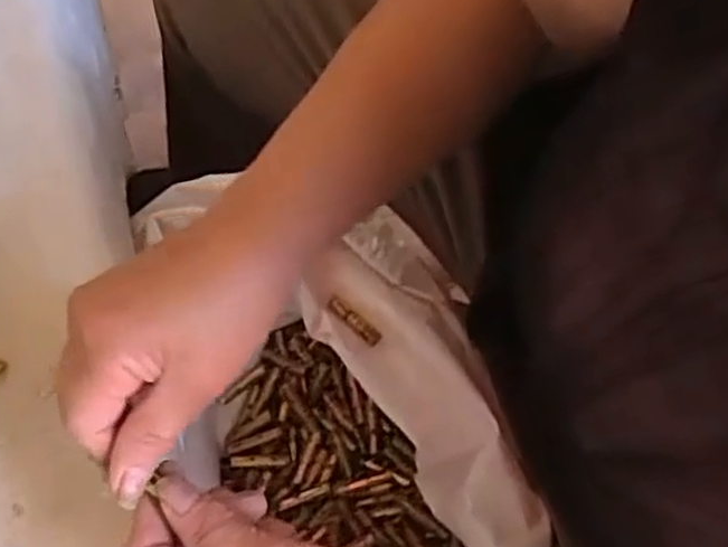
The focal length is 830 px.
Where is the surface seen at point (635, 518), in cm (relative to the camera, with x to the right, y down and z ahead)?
(11.0, 10.0, 35.5)

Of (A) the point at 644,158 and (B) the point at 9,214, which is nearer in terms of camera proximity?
(A) the point at 644,158

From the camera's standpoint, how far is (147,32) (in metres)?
1.166

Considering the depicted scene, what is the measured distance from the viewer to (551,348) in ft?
1.214

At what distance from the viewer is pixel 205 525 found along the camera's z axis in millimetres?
338

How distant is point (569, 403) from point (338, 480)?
0.279m

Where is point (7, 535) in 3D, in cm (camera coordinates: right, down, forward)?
(-19.1, 14.0, 43.1)

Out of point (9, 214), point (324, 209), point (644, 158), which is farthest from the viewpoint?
point (9, 214)

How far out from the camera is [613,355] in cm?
33.6

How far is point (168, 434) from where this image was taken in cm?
33.9

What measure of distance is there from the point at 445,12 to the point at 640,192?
136mm

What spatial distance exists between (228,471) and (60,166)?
0.241 metres

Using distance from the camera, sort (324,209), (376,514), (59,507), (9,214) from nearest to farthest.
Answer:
(324,209) → (59,507) → (9,214) → (376,514)

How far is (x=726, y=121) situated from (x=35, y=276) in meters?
0.374

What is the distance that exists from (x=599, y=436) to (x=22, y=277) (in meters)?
0.330

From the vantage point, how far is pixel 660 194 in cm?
30.8

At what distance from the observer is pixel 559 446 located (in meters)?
0.390

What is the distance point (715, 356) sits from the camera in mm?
301

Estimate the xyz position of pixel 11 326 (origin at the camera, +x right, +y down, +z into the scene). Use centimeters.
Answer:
(-20.6, 3.1, 46.7)

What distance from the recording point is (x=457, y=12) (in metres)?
0.392

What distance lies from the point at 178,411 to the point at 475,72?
21.0cm

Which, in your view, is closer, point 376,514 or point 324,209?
point 324,209
